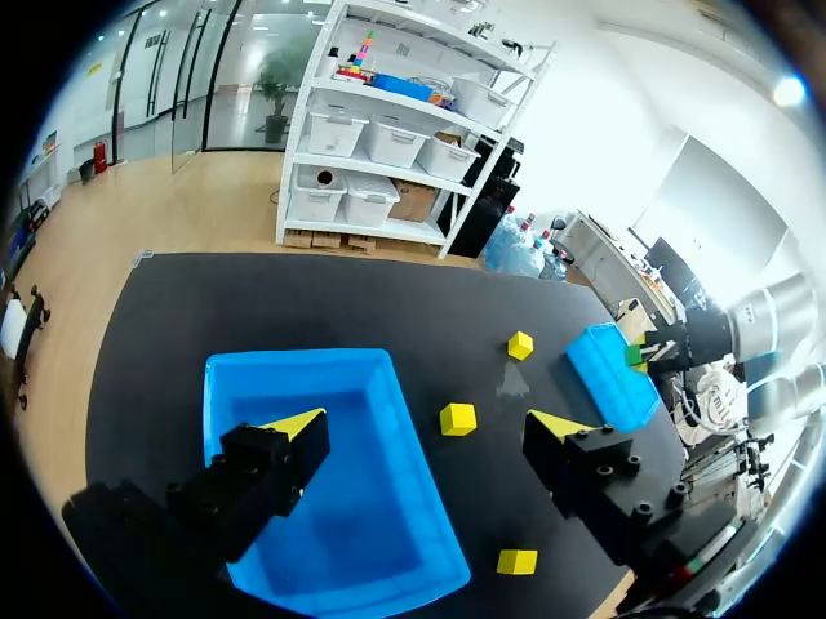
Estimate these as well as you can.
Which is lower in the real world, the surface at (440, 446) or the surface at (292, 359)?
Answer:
It's the surface at (440, 446).
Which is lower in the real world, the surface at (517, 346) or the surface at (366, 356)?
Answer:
The surface at (517, 346) is lower.
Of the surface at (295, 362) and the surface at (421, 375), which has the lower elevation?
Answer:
It's the surface at (421, 375).
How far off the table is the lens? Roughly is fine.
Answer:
It's 276 mm up.
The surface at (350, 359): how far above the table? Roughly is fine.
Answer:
It's 66 mm up.
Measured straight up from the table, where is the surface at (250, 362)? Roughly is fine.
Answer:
It's 64 mm up.
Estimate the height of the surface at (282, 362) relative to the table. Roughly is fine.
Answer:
Its height is 63 mm.
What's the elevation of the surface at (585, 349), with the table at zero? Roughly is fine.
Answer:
It's 47 mm up.
